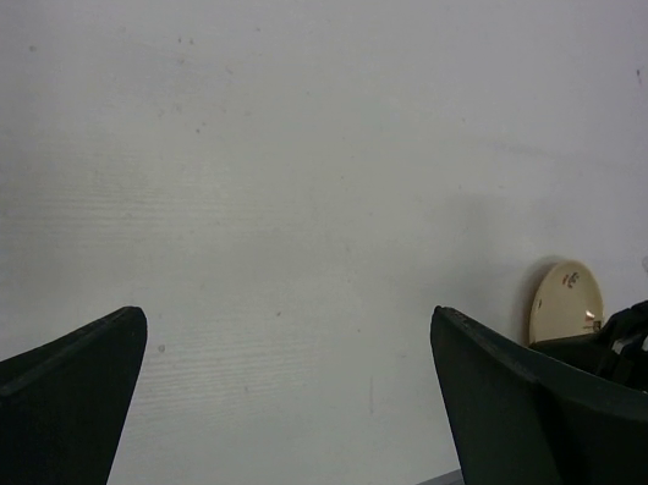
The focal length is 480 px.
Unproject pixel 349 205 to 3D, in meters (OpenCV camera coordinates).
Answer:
(0.019, -0.028, 0.375)

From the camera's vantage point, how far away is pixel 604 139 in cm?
58.8

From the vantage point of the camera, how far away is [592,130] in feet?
1.878

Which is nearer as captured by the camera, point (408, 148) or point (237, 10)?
point (237, 10)

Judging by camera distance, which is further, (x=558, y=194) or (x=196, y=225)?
(x=558, y=194)

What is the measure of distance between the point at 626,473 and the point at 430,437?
15.49 inches

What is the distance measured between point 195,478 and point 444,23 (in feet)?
1.384

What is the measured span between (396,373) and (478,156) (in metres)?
0.217

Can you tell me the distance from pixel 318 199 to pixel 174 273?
12.1 cm

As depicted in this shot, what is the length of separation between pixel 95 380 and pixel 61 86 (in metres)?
0.216

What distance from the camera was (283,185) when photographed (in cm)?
34.3

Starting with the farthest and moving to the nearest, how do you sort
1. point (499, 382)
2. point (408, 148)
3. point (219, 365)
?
point (408, 148), point (219, 365), point (499, 382)

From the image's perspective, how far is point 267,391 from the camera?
333 mm

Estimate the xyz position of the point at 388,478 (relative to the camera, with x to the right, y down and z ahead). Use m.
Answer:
(0.054, 0.199, 0.394)

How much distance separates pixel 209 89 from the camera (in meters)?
0.314

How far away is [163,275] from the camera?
29.5 centimetres

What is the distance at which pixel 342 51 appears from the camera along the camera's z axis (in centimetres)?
37.4

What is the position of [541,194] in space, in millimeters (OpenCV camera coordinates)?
(229, -50, 515)

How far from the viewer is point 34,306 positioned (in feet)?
0.836

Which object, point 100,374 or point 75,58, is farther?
point 75,58

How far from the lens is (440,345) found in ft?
0.463

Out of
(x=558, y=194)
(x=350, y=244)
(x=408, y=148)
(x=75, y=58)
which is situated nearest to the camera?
(x=75, y=58)

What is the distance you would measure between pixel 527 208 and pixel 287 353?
307 millimetres
